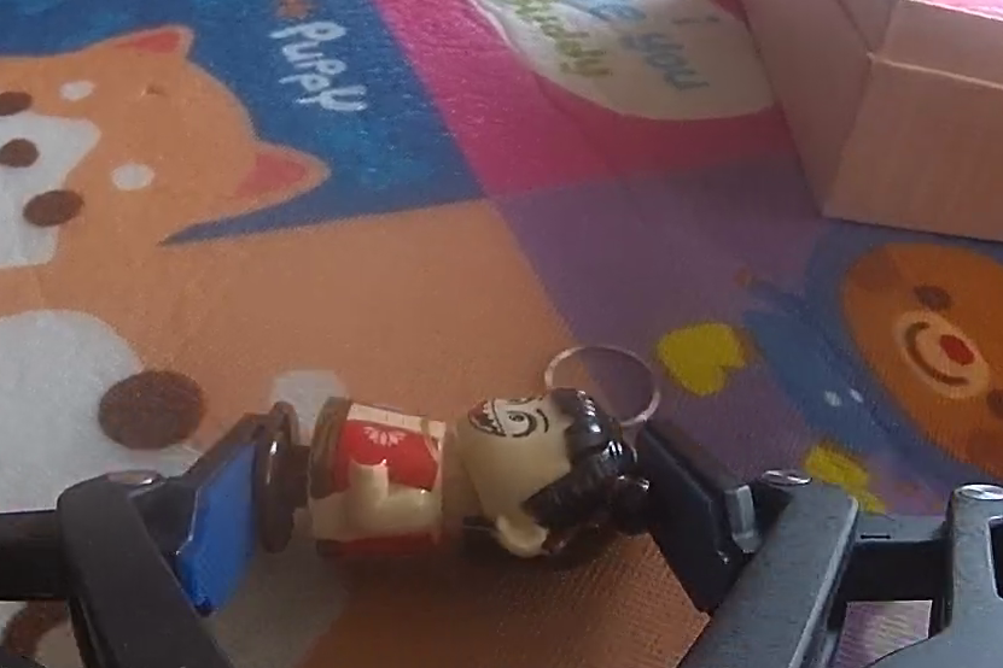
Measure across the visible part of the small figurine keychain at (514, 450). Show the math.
True span ≈ 4.9 cm
Edges: (307, 450), (633, 450)
Span in the image = 633 - 307 = 326 px
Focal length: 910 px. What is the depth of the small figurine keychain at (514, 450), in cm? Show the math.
Distance from the camera = focal length × true span / span in the image = 910 × 4.9 / 326 = 13.7 cm
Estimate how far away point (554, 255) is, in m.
0.224
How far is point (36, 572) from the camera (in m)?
0.085
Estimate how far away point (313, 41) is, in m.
0.310
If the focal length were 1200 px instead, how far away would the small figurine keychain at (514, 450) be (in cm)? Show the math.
Distance from the camera = focal length × true span / span in the image = 1200 × 4.9 / 326 = 18.0 cm
